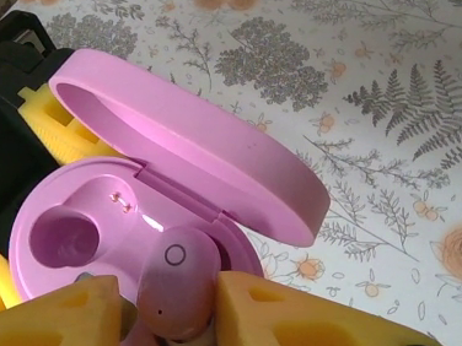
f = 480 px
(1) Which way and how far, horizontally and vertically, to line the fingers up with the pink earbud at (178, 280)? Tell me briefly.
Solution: 2 mm right and 4 mm up in the gripper's frame.
